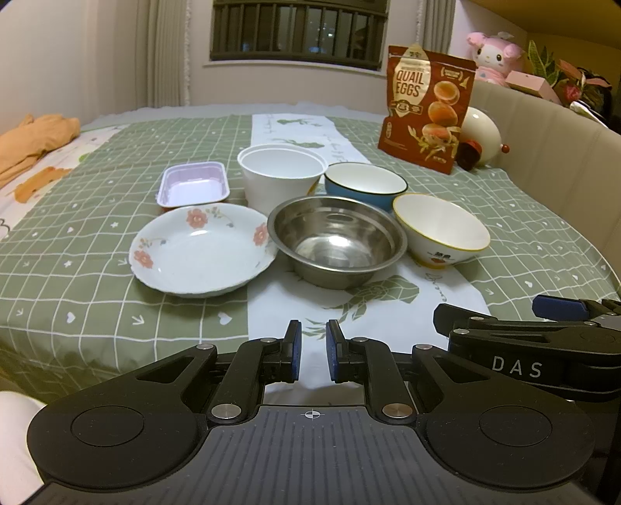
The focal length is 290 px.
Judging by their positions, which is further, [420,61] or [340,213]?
[420,61]

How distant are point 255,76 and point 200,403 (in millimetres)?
2477

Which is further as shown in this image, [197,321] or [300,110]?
[300,110]

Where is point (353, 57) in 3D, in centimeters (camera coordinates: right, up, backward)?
(36.1, 168.4, -203.4)

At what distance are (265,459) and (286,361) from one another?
0.049 m

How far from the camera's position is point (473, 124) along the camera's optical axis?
2.511 ft

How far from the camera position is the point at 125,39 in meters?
1.354

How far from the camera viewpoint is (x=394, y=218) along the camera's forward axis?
1.263 ft

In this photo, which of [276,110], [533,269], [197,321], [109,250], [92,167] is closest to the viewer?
[197,321]

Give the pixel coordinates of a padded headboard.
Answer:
(563,163)

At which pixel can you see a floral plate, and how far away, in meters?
(202, 253), 0.369 meters

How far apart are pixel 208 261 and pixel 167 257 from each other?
0.192 feet

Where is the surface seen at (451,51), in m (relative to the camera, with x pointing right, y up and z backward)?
(0.820, 1.196, -1.241)

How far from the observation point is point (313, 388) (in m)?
0.240

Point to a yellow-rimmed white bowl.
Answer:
(441, 231)

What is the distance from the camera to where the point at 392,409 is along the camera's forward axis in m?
0.060

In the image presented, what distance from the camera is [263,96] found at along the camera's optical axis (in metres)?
2.105

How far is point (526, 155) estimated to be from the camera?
2.413ft

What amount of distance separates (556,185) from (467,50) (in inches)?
44.90

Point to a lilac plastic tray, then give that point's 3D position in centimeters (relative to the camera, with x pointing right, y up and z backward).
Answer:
[194,187], at (-22.6, 13.4, -52.2)

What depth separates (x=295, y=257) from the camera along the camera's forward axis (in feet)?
0.976

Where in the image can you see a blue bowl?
(365,185)

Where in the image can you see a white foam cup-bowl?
(281, 175)
